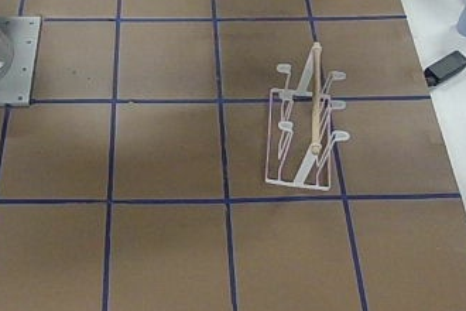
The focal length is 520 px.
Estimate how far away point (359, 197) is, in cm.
105.9
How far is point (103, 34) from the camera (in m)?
1.27
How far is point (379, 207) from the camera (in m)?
1.05
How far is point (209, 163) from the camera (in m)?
1.10
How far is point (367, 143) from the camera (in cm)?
112.0
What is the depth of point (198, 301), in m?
0.96
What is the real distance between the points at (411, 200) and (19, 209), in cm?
79.5
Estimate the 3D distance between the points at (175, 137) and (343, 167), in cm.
36.0
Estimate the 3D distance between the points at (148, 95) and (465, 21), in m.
0.83
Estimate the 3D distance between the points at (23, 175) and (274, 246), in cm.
53.1
